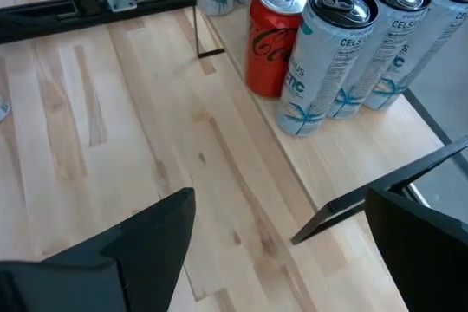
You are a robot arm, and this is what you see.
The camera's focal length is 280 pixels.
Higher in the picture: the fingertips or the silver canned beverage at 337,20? the silver canned beverage at 337,20
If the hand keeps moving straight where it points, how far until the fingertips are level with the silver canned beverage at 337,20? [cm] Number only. 13.0
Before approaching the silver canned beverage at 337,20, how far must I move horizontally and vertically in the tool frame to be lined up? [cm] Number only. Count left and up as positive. -4.6, 7.5
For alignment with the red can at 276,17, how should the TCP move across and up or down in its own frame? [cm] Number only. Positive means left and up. -0.4, 8.2
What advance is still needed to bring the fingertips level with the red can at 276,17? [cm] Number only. 18.6
